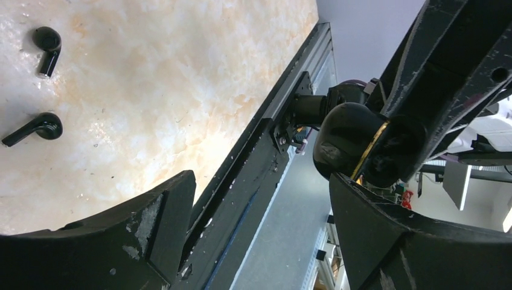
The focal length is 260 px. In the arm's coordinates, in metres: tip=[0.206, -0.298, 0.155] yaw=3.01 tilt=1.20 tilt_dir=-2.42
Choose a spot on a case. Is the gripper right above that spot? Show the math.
Case: at (347, 142)
Where the gripper would land: (116, 159)
Error right in the image: about 0.014 m
Error up in the image: about 0.022 m
Image right, in the arm's axes = (cos(yaw), sin(yaw)) = (cos(3.01), sin(3.01)) = (-0.991, 0.131)
Image up, in the arm's axes = (-sin(yaw), cos(yaw)) = (-0.131, -0.991)
Move = error right * image right + error up * image up = 0.014 * (-0.991, 0.131) + 0.022 * (-0.131, -0.991) = (-0.017, -0.020) m
Goal = tip + move = (0.206, -0.298) + (-0.017, -0.020) = (0.189, -0.318) m
Length of the move = sqrt((-0.017)^2 + (-0.020)^2) = 0.026 m
Lined up (within 0.02 m)? 0.026 >= 0.02, so no
